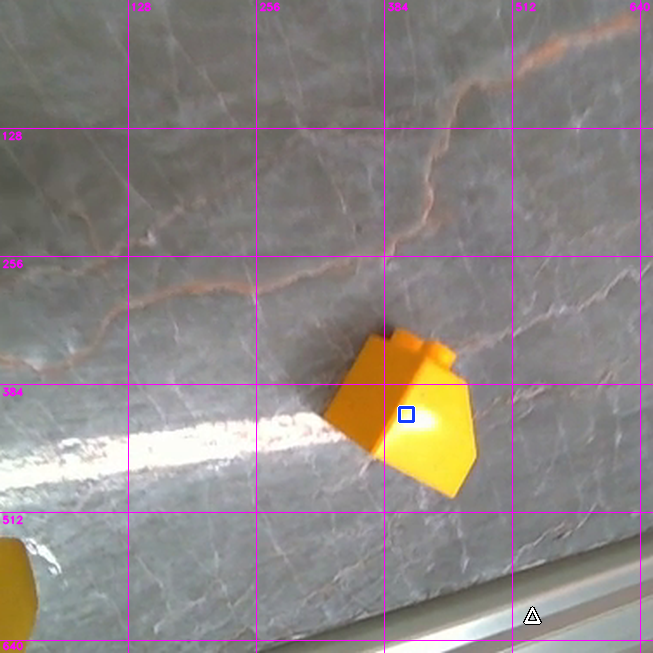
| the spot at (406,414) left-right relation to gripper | right |
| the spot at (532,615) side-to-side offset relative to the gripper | right: 64 mm |
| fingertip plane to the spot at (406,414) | 77 mm |
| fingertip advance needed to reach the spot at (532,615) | 109 mm |
